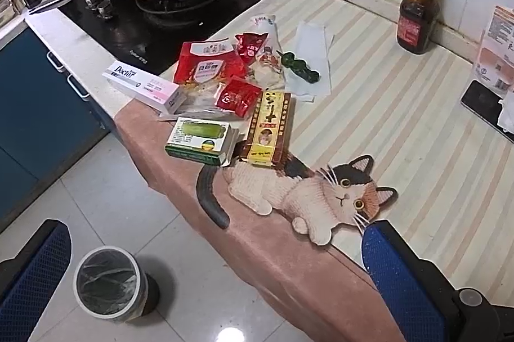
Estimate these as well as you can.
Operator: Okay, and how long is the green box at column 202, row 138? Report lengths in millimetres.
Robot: 109 millimetres
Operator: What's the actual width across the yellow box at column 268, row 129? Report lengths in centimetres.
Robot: 6.6 centimetres
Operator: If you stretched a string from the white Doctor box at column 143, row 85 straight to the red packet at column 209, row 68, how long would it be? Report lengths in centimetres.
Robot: 13.4 centimetres
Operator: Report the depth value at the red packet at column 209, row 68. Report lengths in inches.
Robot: 26.6 inches
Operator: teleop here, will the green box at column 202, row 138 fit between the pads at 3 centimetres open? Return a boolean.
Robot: False
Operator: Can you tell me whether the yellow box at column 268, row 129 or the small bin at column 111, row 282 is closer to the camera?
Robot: The yellow box
